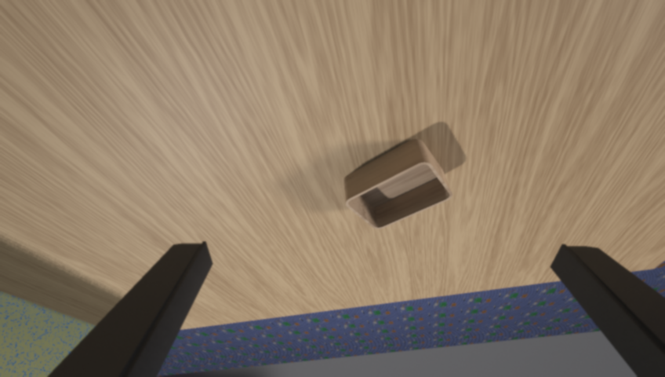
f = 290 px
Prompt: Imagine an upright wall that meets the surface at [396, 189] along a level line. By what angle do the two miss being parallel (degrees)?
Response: 90

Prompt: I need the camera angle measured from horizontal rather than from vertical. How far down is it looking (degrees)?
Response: 42

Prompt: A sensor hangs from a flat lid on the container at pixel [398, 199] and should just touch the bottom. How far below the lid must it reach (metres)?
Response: 0.021

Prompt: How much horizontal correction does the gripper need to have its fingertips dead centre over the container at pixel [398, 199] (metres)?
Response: 0.097

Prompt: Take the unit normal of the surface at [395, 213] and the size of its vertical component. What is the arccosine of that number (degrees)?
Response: 90

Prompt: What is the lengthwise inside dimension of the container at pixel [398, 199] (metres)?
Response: 0.060

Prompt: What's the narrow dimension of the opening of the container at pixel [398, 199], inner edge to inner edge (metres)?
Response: 0.043

